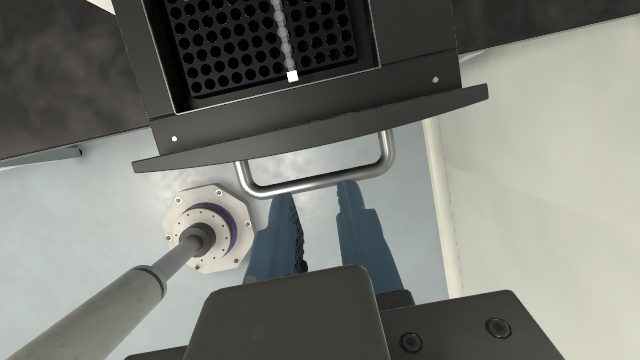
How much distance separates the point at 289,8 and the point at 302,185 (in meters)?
0.110

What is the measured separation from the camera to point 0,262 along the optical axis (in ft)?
4.226

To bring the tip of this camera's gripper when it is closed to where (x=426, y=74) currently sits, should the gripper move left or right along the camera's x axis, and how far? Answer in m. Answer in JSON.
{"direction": "right", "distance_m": 0.066}

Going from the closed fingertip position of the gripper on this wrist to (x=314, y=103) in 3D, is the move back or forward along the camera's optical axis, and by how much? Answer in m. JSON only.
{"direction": "forward", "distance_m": 0.029}

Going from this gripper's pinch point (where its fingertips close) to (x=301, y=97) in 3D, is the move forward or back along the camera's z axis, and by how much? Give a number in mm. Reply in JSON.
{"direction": "forward", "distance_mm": 29}

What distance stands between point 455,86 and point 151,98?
19.2 centimetres

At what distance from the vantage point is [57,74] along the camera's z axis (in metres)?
0.356

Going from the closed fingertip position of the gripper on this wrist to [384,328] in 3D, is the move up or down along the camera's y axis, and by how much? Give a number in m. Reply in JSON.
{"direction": "down", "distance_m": 0.017}

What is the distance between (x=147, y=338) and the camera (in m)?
1.334

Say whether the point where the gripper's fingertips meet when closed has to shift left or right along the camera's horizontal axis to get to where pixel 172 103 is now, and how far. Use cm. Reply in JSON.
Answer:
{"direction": "left", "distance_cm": 9.4}

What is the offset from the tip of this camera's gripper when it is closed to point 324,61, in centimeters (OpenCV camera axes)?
(0.3, -8.9, 2.7)

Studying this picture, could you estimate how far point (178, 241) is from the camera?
1.123 m

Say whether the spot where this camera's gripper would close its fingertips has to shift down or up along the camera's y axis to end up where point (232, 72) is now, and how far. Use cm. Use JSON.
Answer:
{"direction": "up", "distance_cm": 8.4}

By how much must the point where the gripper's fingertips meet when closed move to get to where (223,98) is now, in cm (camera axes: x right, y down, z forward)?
(-6.6, -7.2, 4.6)

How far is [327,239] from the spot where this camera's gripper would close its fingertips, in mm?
1085

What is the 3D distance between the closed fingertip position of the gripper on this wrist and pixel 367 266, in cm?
6.6

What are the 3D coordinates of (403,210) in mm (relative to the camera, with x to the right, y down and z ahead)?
(335, 122, 1184)

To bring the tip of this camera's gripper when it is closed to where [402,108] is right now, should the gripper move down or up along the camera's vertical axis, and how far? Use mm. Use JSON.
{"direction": "up", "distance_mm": 53}

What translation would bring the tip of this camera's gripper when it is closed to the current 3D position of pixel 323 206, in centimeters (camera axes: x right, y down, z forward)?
(1.5, 9.2, 103.5)

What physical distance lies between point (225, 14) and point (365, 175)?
0.442 ft
